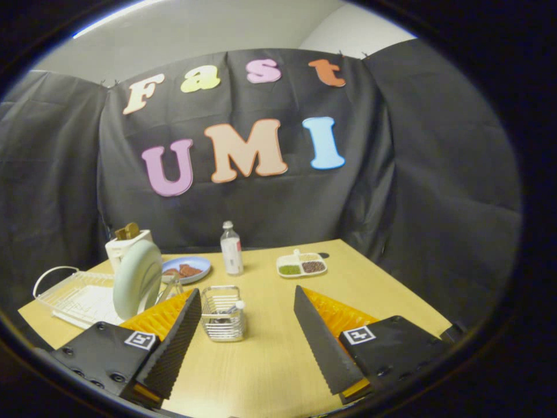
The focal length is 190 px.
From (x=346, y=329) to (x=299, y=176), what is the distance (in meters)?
0.832

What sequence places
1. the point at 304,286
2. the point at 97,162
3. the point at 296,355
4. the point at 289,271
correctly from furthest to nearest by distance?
the point at 97,162 > the point at 289,271 > the point at 304,286 > the point at 296,355

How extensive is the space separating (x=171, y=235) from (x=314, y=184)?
78.6 cm

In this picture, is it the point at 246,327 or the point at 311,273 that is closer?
the point at 246,327

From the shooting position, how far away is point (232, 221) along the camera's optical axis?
0.893 meters

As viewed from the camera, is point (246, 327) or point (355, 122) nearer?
point (246, 327)

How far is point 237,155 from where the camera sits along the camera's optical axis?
846 mm

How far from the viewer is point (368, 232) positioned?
2.894 feet

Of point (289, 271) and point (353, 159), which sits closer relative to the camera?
point (289, 271)

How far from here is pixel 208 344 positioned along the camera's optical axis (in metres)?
0.252

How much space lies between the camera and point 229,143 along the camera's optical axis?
836 mm

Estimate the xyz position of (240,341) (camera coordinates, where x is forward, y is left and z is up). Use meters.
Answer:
(0.271, 0.060, -0.286)

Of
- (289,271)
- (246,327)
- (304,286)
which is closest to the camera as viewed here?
(246,327)

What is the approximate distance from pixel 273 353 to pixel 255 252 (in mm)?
542

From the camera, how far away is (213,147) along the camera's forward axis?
833 mm

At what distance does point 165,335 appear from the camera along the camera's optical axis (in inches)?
2.51

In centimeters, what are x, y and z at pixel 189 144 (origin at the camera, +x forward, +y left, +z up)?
(82.0, 42.9, 37.8)

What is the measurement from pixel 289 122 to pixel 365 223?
0.677 metres

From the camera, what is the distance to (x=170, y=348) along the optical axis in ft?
0.183

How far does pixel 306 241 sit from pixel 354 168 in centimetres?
47.0

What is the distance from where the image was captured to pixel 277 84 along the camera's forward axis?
822 millimetres

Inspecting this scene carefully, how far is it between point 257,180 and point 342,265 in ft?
1.837

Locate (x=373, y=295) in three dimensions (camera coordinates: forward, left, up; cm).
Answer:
(38.9, -24.9, -24.0)
